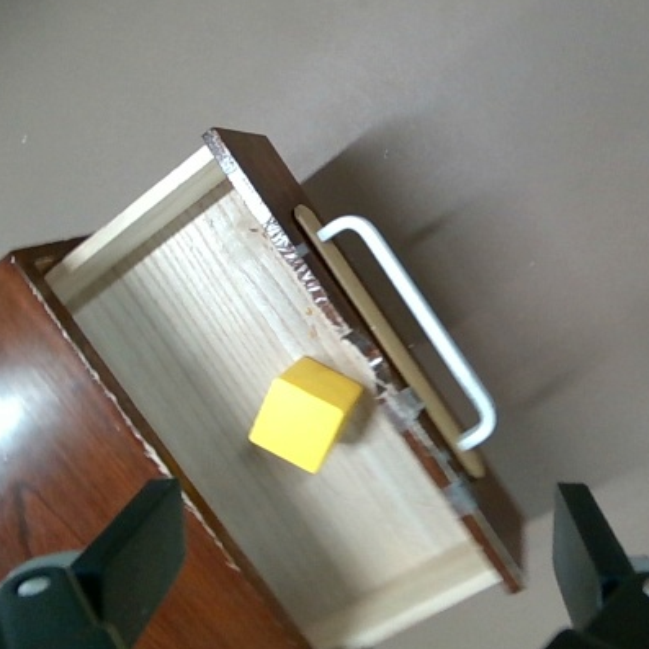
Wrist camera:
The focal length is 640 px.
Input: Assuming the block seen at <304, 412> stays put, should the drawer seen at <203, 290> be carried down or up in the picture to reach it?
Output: Down.
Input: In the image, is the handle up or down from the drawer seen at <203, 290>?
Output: Down.
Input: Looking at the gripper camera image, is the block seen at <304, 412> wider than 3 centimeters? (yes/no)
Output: Yes.
